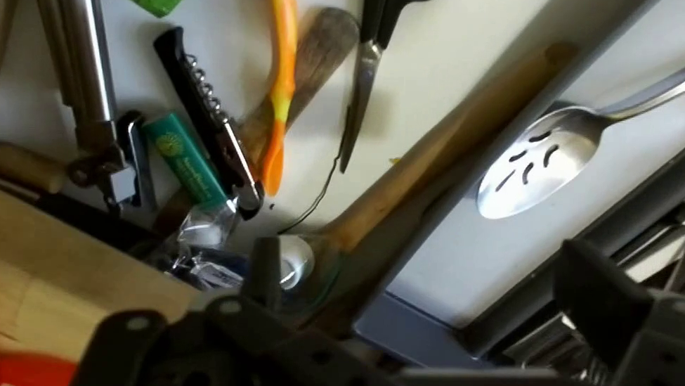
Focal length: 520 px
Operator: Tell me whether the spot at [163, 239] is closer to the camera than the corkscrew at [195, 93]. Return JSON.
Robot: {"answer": false}
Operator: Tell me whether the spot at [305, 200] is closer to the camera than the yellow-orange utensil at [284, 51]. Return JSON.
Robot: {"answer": false}
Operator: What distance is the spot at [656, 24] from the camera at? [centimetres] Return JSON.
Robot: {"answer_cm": 25.7}
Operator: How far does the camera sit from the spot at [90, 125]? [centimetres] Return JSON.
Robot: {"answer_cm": 30.2}
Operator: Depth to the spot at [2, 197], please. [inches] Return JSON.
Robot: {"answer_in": 6.1}
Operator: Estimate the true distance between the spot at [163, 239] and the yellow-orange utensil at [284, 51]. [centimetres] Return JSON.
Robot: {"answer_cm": 17.3}
